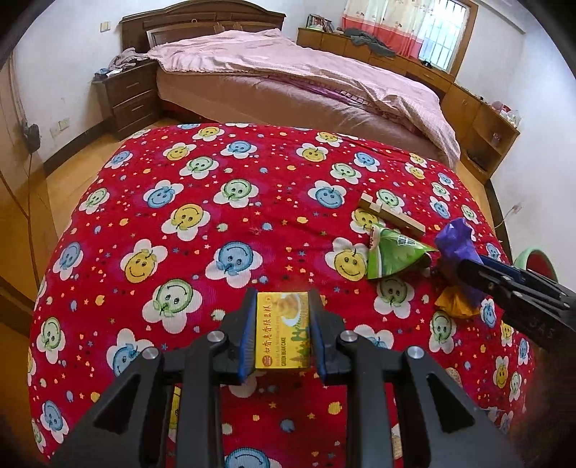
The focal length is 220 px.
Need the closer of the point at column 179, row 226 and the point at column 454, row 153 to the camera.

the point at column 179, row 226

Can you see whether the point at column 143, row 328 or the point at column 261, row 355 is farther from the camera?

the point at column 143, row 328

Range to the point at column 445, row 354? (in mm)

124 mm

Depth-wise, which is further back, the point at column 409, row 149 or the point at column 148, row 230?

the point at column 409, row 149

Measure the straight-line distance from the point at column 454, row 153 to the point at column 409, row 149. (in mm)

186 mm

